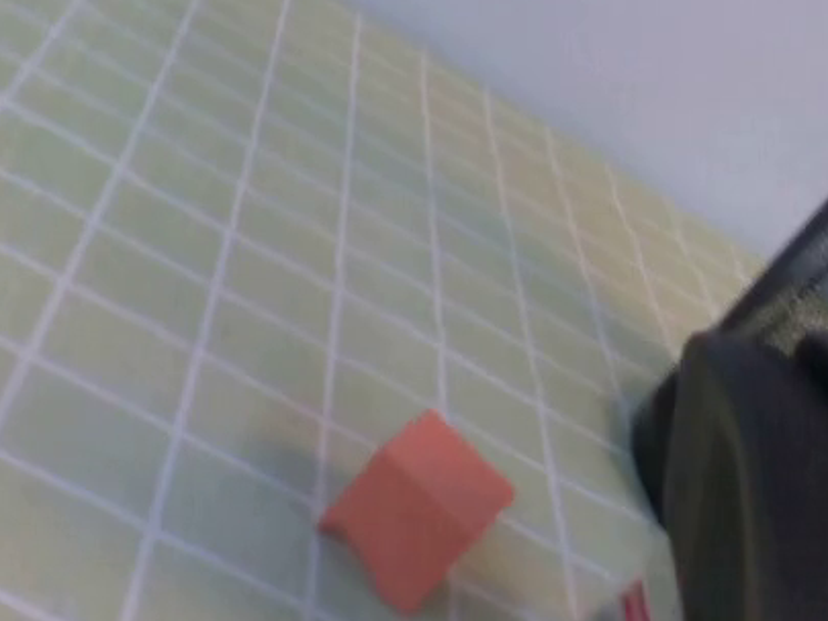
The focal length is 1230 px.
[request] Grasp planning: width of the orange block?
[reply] I'd say 4.7cm.
